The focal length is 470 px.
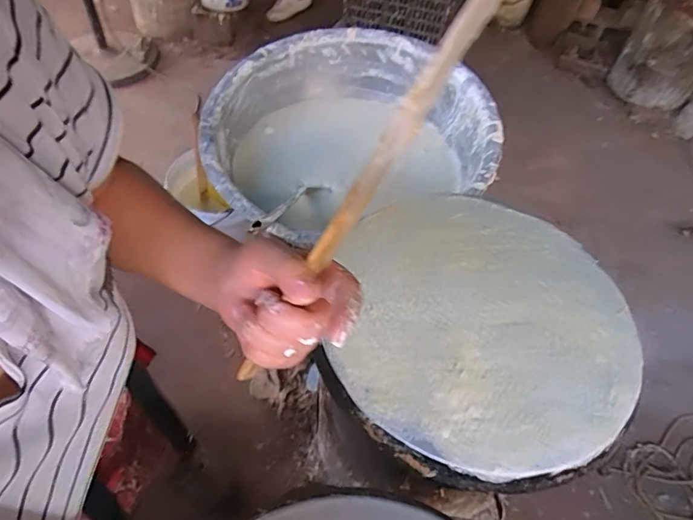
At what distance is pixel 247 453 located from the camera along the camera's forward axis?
121.7 cm

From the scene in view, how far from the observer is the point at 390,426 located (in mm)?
466

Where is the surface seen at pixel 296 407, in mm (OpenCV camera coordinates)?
(-136, 401, 1282)

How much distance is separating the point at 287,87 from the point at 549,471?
87.7cm

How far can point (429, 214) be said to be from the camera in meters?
0.666

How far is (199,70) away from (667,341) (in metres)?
2.301

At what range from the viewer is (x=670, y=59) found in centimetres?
202.2

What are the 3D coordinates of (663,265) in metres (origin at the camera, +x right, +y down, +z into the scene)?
(1.214, 0.022, 1.805)

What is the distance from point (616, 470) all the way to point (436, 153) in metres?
0.960

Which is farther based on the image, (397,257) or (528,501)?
(528,501)

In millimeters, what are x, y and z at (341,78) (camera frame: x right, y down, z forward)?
(-12, -426, 1108)

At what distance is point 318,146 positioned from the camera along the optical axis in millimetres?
1021

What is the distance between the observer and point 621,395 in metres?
0.498

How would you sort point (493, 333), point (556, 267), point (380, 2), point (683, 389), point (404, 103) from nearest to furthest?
1. point (404, 103)
2. point (493, 333)
3. point (556, 267)
4. point (683, 389)
5. point (380, 2)

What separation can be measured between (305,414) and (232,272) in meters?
1.053

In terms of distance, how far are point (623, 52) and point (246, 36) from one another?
5.961 feet

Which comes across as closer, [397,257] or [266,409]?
[397,257]

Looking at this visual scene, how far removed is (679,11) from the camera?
1909 mm

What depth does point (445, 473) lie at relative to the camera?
0.453m

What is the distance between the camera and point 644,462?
1253mm

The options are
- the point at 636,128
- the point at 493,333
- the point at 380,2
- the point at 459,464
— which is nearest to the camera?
the point at 459,464

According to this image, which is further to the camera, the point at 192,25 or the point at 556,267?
the point at 192,25

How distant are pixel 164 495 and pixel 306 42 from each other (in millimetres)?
1079
